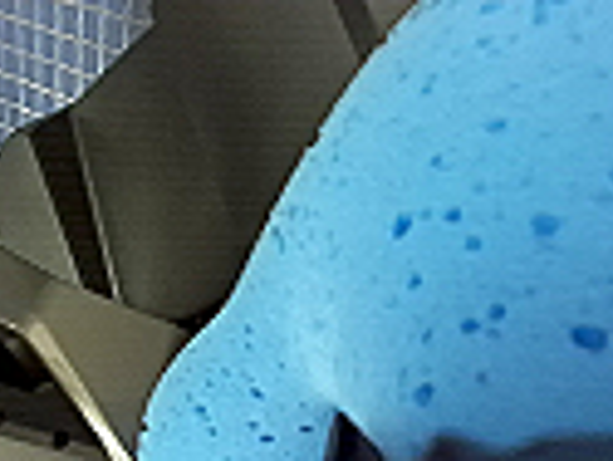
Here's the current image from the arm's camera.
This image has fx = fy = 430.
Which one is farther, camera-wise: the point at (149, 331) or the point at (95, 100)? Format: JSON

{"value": "point at (95, 100)"}

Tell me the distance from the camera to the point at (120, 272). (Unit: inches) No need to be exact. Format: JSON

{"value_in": 16}

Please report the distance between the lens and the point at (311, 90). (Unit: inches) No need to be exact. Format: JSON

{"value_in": 9}

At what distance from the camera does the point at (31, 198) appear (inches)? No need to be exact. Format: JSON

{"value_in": 16}

